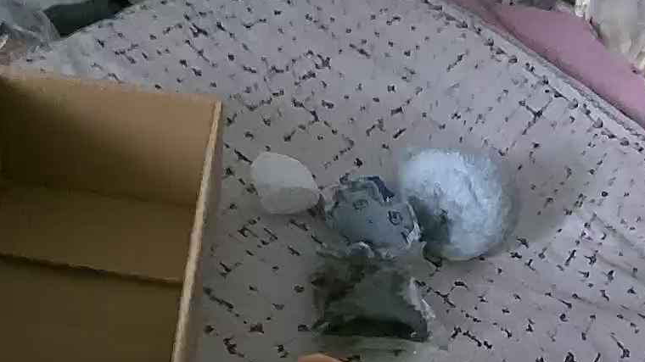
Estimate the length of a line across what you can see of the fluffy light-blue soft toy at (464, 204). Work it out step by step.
Real size ≈ 7.9 cm
Edge pixels: (439, 149), (486, 252)
Apparent size = √((486 − 439)² + (252 − 149)²) = 113 px
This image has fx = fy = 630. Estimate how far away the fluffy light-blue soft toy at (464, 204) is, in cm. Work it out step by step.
Distance = focal length × real size / apparent size = 630 × 7.9 / 113 = 44.0 cm
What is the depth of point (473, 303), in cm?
42.9
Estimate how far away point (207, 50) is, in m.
0.544
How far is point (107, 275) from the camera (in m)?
0.383
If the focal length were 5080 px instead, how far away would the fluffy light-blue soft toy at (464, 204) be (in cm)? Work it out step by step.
Distance = focal length × real size / apparent size = 5080 × 7.9 / 113 = 355.2 cm
